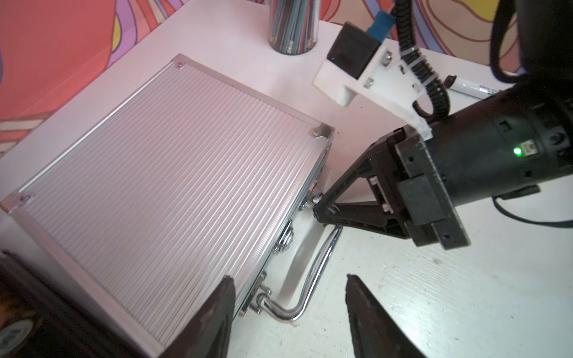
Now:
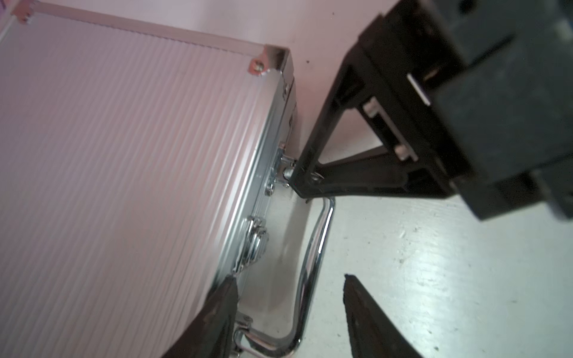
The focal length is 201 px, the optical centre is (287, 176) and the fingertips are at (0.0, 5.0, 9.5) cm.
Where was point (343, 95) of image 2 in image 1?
[360, 169]
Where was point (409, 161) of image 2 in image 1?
[388, 213]
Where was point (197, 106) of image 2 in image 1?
[273, 145]
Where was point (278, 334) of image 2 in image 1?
[286, 306]
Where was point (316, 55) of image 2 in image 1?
[346, 131]
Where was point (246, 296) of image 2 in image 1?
[269, 276]
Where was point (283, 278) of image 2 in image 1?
[293, 275]
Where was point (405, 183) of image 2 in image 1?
[385, 225]
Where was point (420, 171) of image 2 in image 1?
[394, 220]
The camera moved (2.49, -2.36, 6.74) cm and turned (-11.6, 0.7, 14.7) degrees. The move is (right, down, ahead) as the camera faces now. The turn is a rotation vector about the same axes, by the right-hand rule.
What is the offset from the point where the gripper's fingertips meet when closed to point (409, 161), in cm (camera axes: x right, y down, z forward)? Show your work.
Same point in image 1: (388, 213)
Lens distortion: small, but non-square pixels can throw off triangulation
Depth: about 7.5 cm
Right of the camera = (x - centre x) * depth / focal length = (409 - 287) * 7.5 / 201 = 4.6 cm
Down from the camera = (y - centre y) * depth / focal length = (161 - 176) * 7.5 / 201 = -0.6 cm
From the fingertips = (right, down, depth) - fingertips = (4.6, -0.6, 7.5) - (0.0, 5.0, 9.5) = (4.6, -5.6, -2.0) cm
Would closing now pinch that exact spot? no
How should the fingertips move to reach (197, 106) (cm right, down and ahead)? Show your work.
Same point in image 1: (273, 145)
Lens distortion: small
With the camera's turn undone = (273, 145) rotated by (11.6, -0.7, -14.7) degrees = (257, 107)
Shift in x = 257 - 197 = 60 px
Pixels from centre = 257 - 287 = -30 px
Depth = (focal length * move right - pixels from centre * move ahead) / shift = (201 * 2.49 - (-30) * 6.74) / 60 = (500.49 - (-202.2)) / 60 = 702.69 / 60 = 11.7 cm
Right of the camera: about -5.2 cm
Down from the camera: about -3.8 cm
From the fingertips = (right, down, depth) - fingertips = (-5.2, -3.8, 11.7) - (0.0, 5.0, 9.5) = (-5.2, -8.8, 2.2) cm
Would closing now pinch that exact spot? no
